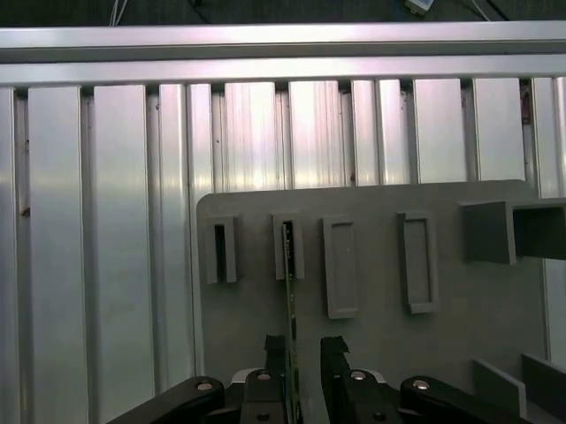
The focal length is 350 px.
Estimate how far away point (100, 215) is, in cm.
21.1
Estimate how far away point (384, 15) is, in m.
1.08
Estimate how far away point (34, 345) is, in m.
0.21
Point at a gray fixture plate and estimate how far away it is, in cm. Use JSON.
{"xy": [486, 317], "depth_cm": 21.1}
